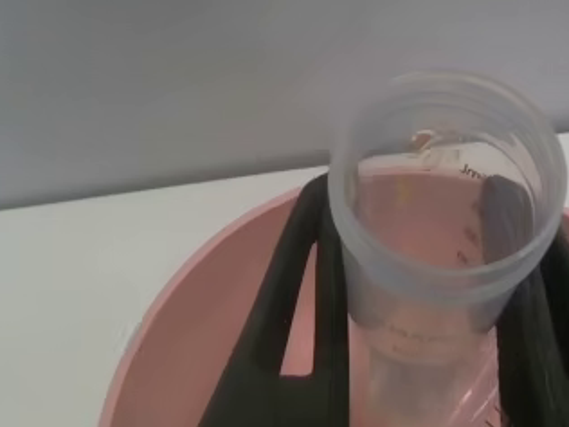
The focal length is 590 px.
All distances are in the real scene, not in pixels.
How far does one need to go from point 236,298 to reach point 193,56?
89 mm

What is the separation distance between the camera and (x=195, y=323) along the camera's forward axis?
0.166 metres

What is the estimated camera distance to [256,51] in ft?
0.697

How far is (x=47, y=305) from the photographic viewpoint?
248 millimetres

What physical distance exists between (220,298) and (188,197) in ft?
0.341

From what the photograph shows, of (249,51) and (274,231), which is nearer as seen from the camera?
(274,231)

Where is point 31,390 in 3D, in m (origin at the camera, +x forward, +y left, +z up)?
(0.230, 0.092, -0.065)

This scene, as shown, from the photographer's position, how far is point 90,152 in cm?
25.2

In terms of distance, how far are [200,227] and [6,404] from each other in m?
0.096

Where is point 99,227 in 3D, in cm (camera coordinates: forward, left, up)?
(26.5, 7.8, -0.6)

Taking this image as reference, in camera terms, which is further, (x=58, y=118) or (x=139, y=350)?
(x=58, y=118)

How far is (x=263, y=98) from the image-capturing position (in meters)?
0.232

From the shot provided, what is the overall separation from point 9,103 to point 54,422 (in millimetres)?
116

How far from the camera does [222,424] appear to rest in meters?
0.074

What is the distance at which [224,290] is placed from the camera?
171 mm

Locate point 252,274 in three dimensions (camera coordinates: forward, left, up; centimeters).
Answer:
(17.7, 0.9, -1.8)

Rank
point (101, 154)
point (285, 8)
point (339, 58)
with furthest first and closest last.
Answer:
point (101, 154)
point (339, 58)
point (285, 8)

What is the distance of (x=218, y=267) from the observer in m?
0.169

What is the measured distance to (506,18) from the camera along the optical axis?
0.206 metres

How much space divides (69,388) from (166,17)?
13.8cm

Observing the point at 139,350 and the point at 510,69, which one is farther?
the point at 510,69

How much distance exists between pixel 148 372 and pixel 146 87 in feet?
0.367

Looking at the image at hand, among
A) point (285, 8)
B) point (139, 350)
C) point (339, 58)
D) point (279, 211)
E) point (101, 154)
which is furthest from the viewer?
point (101, 154)
